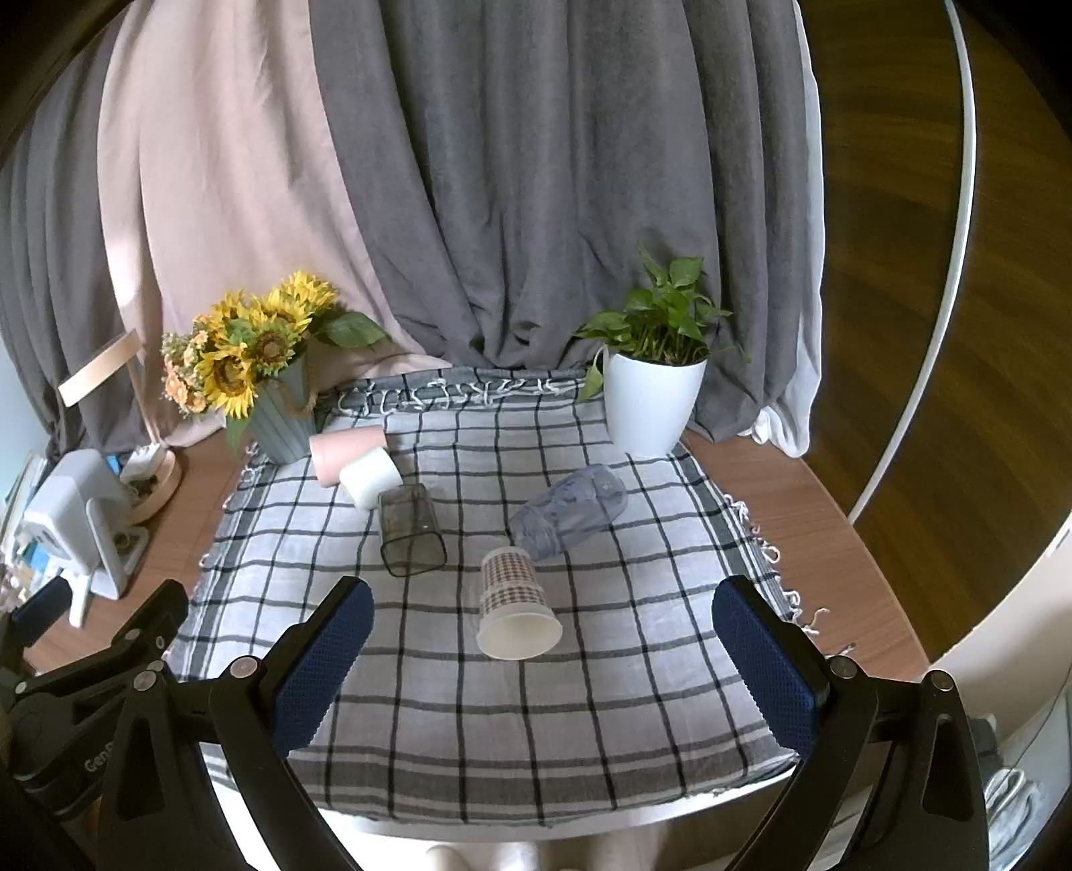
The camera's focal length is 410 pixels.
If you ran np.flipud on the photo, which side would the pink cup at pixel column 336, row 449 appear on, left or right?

left

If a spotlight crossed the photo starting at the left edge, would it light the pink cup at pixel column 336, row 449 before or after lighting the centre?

before

